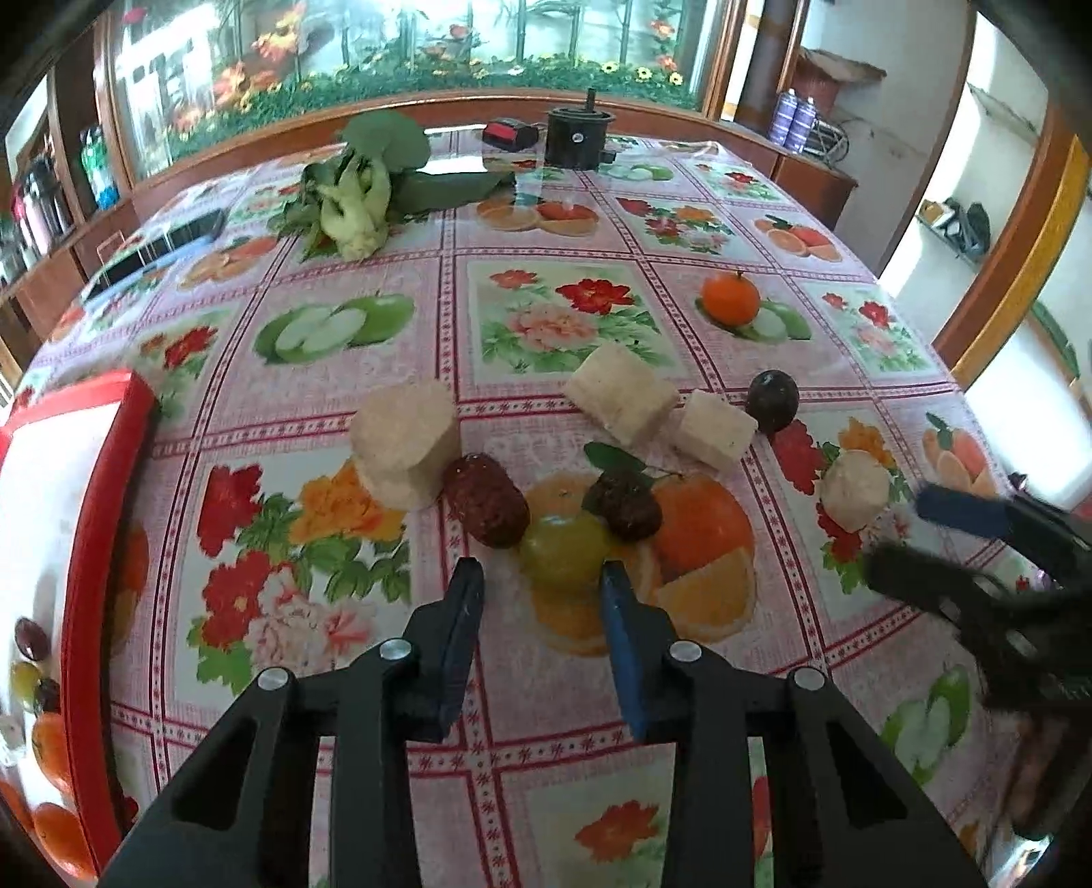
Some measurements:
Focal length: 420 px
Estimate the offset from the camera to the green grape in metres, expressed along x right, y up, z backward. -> (0.007, -0.025, -0.118)
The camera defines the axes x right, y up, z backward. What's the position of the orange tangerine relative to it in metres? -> (0.101, 0.087, -0.196)
